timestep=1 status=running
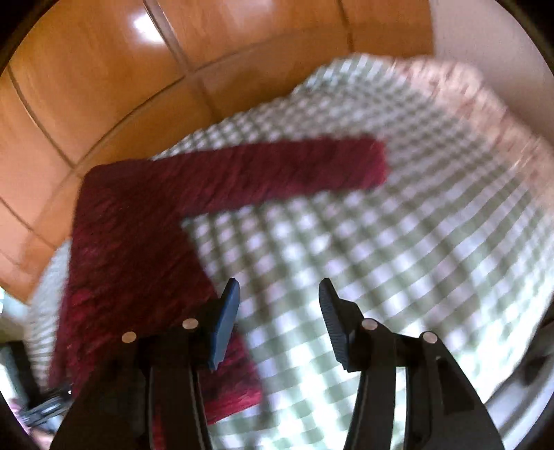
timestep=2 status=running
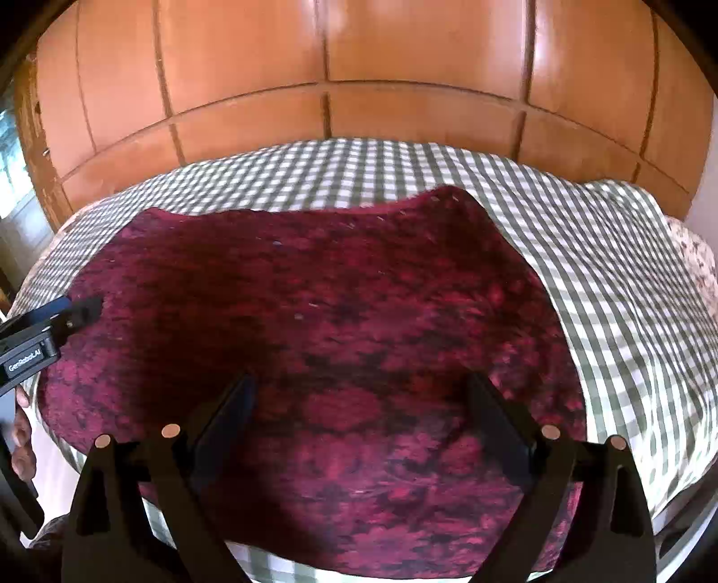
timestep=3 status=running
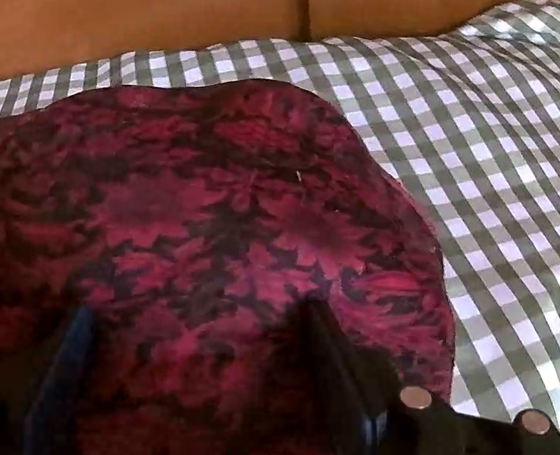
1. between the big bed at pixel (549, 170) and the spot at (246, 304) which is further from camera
The big bed at pixel (549, 170)
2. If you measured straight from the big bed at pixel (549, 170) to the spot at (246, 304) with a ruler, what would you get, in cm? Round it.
29 cm
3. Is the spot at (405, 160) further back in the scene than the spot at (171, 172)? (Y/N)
Y
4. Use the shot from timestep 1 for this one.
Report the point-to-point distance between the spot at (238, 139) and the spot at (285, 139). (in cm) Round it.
9 cm
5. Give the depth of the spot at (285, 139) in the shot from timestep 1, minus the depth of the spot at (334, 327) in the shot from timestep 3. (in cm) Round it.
20 cm
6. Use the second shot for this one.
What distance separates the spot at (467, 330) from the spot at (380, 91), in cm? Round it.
49 cm
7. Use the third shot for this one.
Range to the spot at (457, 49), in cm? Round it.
37 cm
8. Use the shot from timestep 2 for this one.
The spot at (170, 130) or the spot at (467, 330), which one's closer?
The spot at (467, 330)
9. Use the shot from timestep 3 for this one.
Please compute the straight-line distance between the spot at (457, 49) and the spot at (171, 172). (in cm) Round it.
36 cm
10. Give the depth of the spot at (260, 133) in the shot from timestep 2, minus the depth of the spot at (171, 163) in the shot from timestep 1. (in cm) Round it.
14 cm
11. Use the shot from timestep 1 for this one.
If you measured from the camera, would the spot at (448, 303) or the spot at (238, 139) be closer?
The spot at (448, 303)
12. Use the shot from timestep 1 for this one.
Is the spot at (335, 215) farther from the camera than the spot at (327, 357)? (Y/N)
Y
